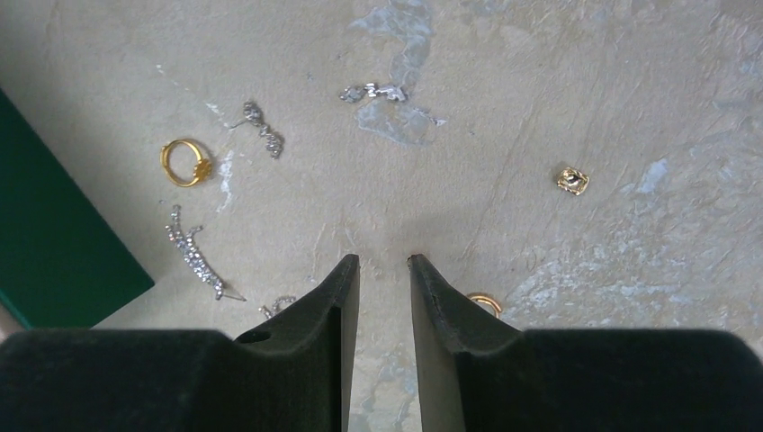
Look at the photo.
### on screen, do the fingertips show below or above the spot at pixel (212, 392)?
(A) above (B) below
(A)

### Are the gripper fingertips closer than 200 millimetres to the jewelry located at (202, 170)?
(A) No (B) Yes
(B)

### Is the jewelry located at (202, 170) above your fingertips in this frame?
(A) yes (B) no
(A)

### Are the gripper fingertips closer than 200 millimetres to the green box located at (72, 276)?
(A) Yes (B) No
(A)

